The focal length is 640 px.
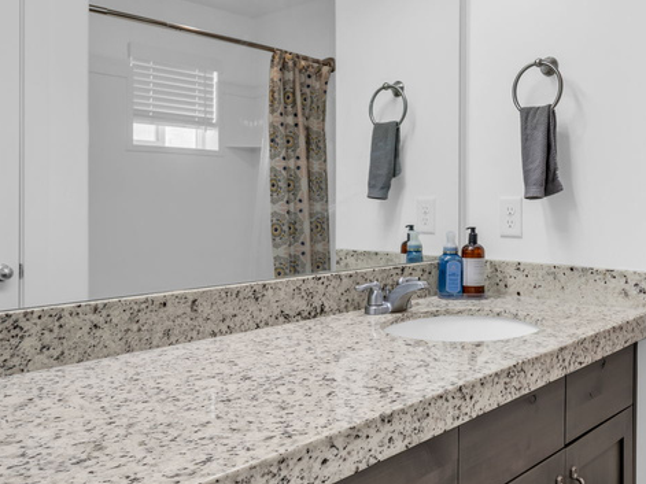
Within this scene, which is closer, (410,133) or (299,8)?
(299,8)

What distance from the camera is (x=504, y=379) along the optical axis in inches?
40.4

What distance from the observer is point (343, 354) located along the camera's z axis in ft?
3.81

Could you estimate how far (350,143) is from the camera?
66.3 inches

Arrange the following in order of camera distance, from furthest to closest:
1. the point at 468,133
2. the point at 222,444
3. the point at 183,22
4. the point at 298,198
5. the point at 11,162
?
the point at 468,133, the point at 298,198, the point at 183,22, the point at 11,162, the point at 222,444

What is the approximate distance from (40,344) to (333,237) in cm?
76

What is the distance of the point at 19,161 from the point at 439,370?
0.75m

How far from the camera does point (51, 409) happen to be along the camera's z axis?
875 millimetres

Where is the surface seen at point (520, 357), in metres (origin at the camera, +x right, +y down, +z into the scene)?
(0.35, 0.20, 1.09)

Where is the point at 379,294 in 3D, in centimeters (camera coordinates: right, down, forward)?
(15, 13, 159)

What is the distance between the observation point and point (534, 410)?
1.16m

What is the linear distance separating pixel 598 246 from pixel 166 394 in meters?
1.20

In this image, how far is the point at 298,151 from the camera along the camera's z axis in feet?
5.10

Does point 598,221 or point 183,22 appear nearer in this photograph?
point 183,22

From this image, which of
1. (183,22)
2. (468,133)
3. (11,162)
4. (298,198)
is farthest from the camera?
(468,133)

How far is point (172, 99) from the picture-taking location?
50.4 inches

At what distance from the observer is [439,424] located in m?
0.90

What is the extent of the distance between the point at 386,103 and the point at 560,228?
1.96 ft

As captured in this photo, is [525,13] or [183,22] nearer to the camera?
[183,22]

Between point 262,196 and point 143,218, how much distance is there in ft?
0.99

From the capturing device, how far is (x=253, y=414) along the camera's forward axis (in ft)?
2.71

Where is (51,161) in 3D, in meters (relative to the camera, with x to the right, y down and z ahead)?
(-0.44, -0.14, 1.10)

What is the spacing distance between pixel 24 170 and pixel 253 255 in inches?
19.8
